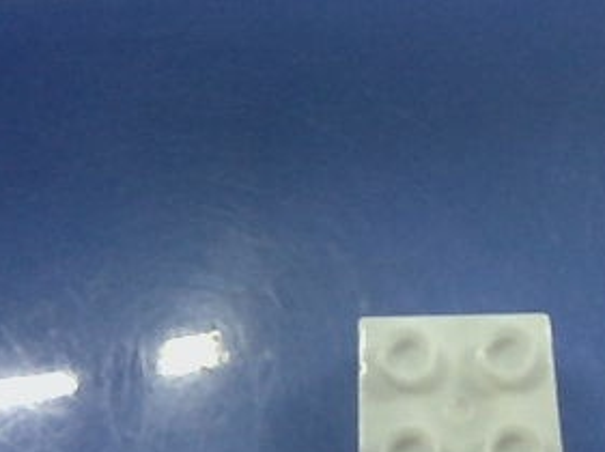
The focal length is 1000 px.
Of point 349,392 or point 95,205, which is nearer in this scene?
point 349,392

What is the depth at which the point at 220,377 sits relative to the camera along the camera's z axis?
18.4cm

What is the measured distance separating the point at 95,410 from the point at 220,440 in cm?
2.3

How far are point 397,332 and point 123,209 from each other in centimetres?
6.6

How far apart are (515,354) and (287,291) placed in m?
0.049

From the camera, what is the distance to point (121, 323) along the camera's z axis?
0.190 meters

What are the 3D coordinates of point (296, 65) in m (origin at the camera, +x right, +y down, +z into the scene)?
(-0.001, -0.034, 0.214)

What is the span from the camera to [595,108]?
20.3 cm

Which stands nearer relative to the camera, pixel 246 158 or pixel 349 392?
pixel 349 392

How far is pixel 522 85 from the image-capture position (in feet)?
0.680

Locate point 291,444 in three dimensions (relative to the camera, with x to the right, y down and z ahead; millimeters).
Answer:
(-2, 39, 178)

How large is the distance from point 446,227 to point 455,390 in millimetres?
44

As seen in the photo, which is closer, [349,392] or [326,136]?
[349,392]

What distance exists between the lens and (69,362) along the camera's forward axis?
188 millimetres

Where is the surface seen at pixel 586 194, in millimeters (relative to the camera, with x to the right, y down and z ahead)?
(57, -6, 194)

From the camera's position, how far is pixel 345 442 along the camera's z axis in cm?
17.7

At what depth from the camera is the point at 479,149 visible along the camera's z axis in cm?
20.1

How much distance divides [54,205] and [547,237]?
0.319 feet

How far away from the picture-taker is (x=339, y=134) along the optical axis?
205 mm

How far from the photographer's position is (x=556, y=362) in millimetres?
180

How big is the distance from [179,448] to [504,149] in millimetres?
86
